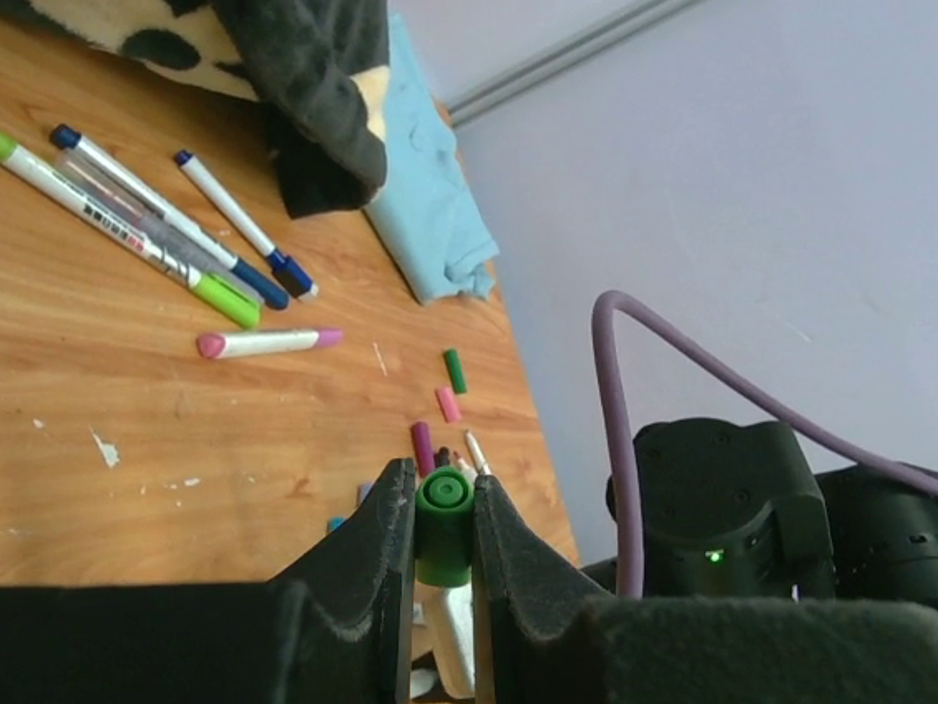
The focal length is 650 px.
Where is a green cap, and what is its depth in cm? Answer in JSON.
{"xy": [214, 291], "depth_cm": 32.6}
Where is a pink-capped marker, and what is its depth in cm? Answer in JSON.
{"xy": [214, 344], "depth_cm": 31.4}
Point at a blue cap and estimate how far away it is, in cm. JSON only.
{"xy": [63, 136], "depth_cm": 27.1}
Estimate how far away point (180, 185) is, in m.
0.341
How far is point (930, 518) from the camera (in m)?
0.274
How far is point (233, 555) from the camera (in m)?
0.294
